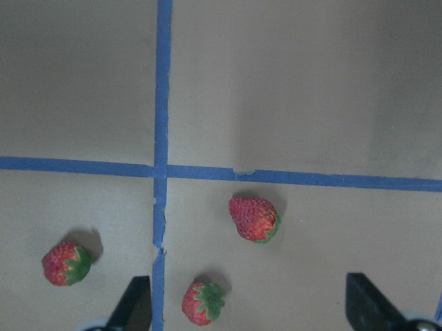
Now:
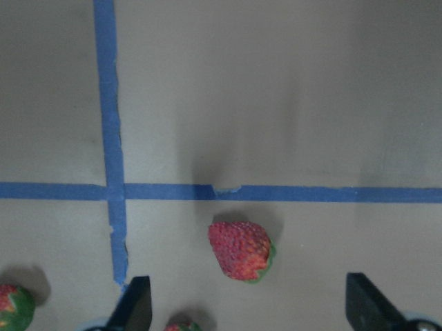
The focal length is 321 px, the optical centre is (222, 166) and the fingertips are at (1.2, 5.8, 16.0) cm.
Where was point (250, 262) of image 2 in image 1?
[261, 224]
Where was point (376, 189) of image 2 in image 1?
[359, 177]
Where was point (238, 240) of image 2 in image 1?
[252, 208]
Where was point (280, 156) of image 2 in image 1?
[285, 148]
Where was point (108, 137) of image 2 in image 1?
[158, 129]
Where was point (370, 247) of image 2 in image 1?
[356, 224]
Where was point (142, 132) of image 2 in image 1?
[184, 126]
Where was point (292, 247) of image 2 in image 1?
[294, 222]
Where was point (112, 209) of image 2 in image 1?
[156, 185]
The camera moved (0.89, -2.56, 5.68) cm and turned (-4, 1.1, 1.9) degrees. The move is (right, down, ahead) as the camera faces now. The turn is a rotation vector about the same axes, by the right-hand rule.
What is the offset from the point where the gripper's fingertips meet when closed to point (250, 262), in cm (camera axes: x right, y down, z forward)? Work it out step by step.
In image 1: (261, 224)
Lens distortion: small
Corrected for the turn = (261, 224) rotated by (4, -1.1, -1.9) degrees = (256, 200)
Parallax in y = 200 - 262 = -62 px
Pixels from centre = 200 - 166 = 34 px
Depth = (focal length × move down - pixels from centre × move ahead) / parallax = (321 × (-2.56) - 34 × 5.68) / (-62) = (-821.76 - 193.12) / (-62) = -1014.88 / (-62) = 16.4 cm
Right of the camera = (x - centre x) × depth / focal length = (250 - 222) × 16.4 / 321 = 1.4 cm
Down from the camera = (y - centre y) × depth / focal length = (262 - 166) × 16.4 / 321 = 4.9 cm
From the fingertips = (right, down, depth) - fingertips = (1.4, 4.9, 16.4) - (1.2, 5.8, 16.0) = (0.2, -0.9, 0.4) cm
Between the fingers? maybe
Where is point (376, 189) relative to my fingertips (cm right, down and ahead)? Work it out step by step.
In image 1: (359, 177)
Lens distortion: small
Corrected for the turn = (359, 177) rotated by (4, -1.1, -1.9) degrees = (352, 150)
Parallax in y = 150 - 189 = -39 px
Pixels from centre = 150 - 166 = -16 px
Depth = (focal length × move down - pixels from centre × move ahead) / parallax = (321 × (-2.56) - (-16) × 5.68) / (-39) = (-821.76 - (-90.88)) / (-39) = -730.88 / (-39) = 18.7 cm
Right of the camera = (x - centre x) × depth / focal length = (376 - 222) × 18.7 / 321 = 9.0 cm
Down from the camera = (y - centre y) × depth / focal length = (189 - 166) × 18.7 / 321 = 1.3 cm
From the fingertips = (right, down, depth) - fingertips = (9.0, 1.3, 18.7) - (1.2, 5.8, 16.0) = (7.8, -4.5, 2.7) cm
Between the fingers? no
